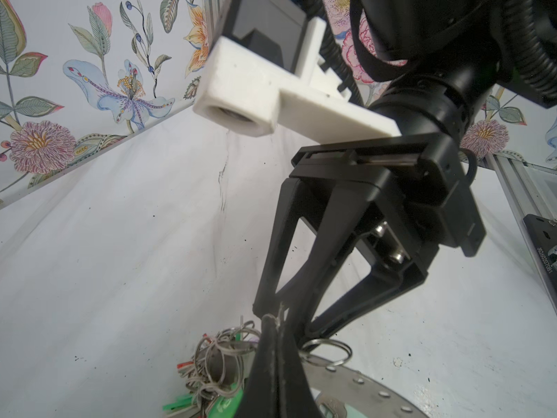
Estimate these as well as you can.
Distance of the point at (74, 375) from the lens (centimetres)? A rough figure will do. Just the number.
21
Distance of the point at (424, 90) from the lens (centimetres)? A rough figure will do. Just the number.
13
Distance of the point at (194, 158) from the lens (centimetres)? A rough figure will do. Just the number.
44
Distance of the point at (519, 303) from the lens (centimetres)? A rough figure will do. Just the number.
29
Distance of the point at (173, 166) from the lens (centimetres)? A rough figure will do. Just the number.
42
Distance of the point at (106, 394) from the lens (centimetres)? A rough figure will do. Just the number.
20
